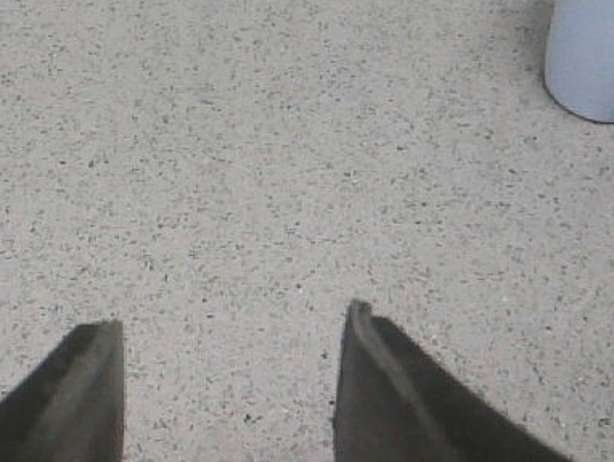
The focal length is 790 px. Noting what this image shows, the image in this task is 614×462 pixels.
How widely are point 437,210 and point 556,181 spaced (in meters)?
0.061

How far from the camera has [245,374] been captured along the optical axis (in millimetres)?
320

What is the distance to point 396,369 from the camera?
101 mm

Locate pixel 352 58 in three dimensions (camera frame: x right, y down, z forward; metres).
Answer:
(0.024, -0.092, 0.422)

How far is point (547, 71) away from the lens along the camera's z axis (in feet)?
1.346

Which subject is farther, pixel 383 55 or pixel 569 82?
pixel 383 55

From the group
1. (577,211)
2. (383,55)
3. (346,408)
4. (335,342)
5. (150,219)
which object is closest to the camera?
(346,408)

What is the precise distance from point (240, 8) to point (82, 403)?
37.4 centimetres

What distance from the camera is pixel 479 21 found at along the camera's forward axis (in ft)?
1.461

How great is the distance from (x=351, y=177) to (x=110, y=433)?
0.282 meters

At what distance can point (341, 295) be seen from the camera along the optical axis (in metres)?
0.343

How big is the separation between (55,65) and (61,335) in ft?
0.515

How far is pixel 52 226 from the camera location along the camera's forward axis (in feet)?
1.143

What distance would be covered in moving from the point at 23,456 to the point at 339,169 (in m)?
0.310

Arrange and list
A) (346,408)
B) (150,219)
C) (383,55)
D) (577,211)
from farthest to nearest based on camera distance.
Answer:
(383,55) > (577,211) > (150,219) > (346,408)

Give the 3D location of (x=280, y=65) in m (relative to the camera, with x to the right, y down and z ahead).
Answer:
(-0.014, -0.088, 0.415)

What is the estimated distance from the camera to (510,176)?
387 millimetres

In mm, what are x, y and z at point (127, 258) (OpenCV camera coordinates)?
(-79, 12, 343)

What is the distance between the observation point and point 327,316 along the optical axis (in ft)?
1.106

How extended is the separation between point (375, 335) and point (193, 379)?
218mm

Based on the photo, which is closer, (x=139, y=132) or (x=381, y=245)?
(x=381, y=245)

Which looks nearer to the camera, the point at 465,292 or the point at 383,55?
the point at 465,292

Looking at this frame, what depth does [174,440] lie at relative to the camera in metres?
0.303
